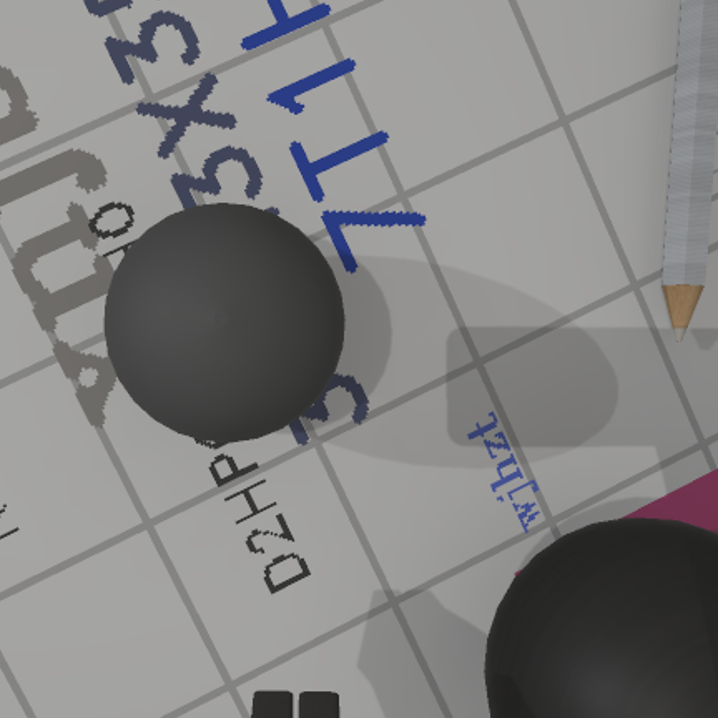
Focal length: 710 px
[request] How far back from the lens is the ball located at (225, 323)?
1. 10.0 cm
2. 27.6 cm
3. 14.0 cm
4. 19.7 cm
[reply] 1
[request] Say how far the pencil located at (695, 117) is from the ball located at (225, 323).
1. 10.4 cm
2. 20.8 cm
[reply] 1
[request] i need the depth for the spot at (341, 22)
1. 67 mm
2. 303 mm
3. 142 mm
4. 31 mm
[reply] 3
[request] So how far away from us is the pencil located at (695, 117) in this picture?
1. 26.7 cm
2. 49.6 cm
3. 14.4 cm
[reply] 3
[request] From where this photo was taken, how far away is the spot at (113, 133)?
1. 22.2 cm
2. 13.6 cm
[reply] 2
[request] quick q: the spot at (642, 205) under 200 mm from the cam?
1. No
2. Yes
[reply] 2
